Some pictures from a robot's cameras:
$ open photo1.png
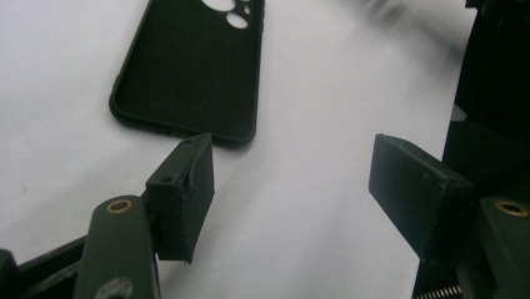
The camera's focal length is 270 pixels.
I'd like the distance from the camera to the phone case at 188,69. I'd estimate 171 mm.
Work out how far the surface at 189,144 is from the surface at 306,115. Looks like 117 mm.
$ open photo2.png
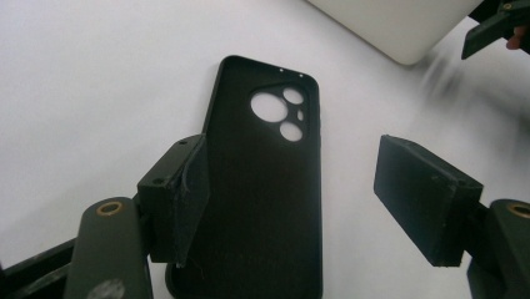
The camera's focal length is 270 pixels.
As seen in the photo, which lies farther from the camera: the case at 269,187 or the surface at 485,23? The surface at 485,23 is the more distant one.
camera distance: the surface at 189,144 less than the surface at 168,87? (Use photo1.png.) yes
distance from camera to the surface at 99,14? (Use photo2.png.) About 207 mm.
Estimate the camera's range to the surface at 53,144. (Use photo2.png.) The depth is 148 mm.
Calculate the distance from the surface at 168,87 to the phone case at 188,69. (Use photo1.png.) Roughly 20 mm.
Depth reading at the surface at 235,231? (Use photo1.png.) I'd estimate 138 mm.
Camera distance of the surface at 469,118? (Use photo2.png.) Approximately 274 mm.
